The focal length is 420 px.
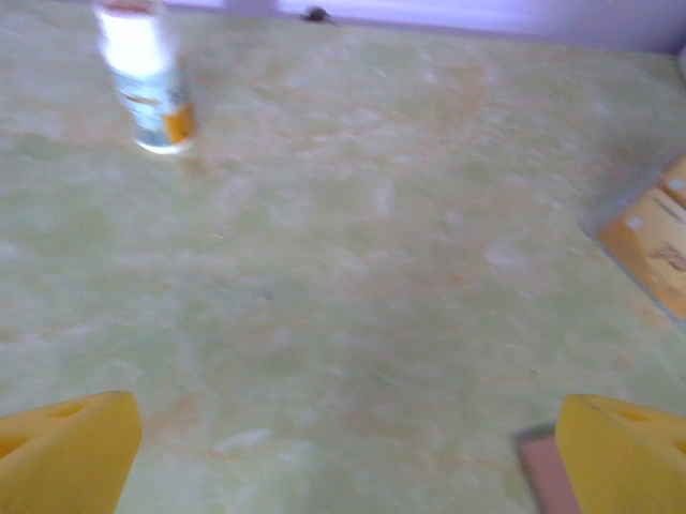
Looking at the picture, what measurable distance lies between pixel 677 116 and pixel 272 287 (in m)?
0.47

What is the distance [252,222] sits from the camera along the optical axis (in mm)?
316

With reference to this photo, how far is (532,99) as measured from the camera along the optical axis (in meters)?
0.44

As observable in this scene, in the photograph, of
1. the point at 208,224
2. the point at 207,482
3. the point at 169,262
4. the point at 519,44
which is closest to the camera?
the point at 207,482

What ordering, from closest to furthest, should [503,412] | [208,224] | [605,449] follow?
[605,449] < [503,412] < [208,224]

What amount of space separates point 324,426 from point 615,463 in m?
0.19

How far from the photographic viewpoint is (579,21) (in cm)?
50.3

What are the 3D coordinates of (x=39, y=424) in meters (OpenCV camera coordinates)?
(-0.053, 0.030, 0.073)

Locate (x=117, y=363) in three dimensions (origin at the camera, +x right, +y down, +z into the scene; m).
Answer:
(-0.135, 0.064, 0.250)

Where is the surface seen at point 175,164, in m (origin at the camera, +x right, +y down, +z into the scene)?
(-0.135, -0.075, 0.339)

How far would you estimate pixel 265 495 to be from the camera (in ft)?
0.73

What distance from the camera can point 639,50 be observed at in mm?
533

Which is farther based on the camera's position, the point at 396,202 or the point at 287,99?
the point at 287,99

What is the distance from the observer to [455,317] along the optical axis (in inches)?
11.44

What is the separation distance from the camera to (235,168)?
0.34 m

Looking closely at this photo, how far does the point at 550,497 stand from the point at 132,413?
240mm

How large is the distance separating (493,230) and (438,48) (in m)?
0.25

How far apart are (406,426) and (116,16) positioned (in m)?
0.31

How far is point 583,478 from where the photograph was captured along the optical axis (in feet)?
0.27

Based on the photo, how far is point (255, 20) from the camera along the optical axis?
0.46m

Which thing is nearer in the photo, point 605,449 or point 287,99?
point 605,449

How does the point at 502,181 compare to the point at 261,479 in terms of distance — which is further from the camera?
the point at 502,181

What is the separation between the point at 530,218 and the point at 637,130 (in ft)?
0.64
